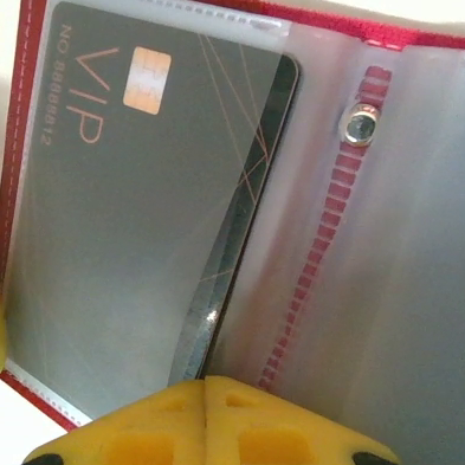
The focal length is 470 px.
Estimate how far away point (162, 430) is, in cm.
7.0
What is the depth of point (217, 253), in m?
0.087
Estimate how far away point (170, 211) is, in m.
0.090
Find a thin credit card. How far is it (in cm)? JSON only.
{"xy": [159, 117], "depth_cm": 8.9}
